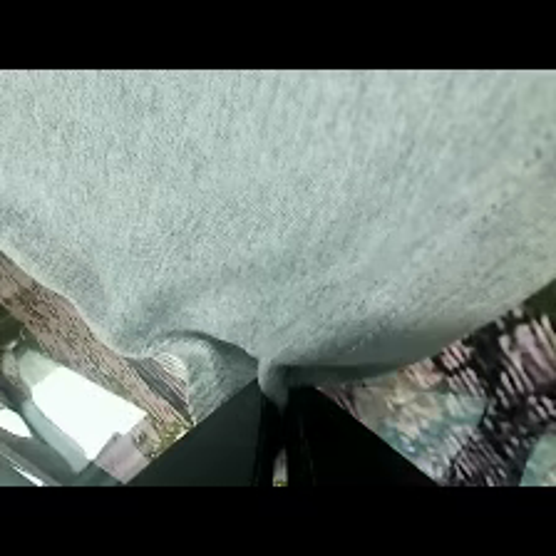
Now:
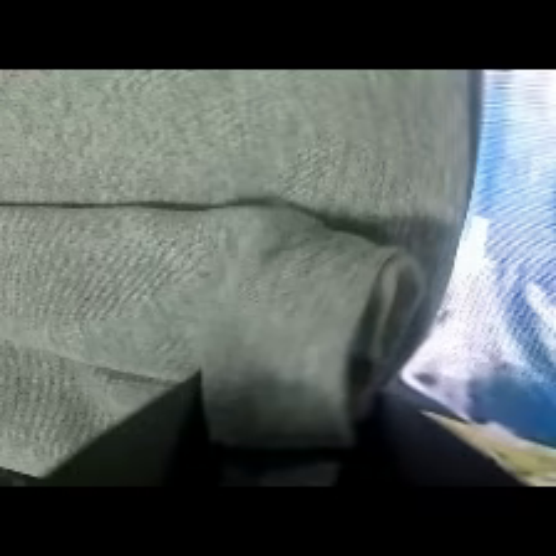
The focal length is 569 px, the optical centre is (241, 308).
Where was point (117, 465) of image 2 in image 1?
on the gripper
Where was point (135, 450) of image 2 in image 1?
on the gripper
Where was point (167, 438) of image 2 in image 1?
on the gripper
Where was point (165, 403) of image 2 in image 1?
on the gripper
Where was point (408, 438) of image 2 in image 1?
on the gripper
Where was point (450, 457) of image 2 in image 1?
on the gripper
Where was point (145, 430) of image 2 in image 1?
on the gripper
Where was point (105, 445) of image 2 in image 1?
on the gripper
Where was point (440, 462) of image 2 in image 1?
on the gripper
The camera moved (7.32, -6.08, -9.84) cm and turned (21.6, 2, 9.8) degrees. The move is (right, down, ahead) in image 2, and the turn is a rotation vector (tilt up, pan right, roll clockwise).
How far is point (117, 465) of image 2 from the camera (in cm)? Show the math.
Match in image 1: it moves with the camera, so can't triangulate
Estimated depth ≈ 10.4 cm
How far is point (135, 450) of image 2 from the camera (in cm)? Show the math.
Match in image 1: it moves with the camera, so can't triangulate
Estimated depth ≈ 11.1 cm
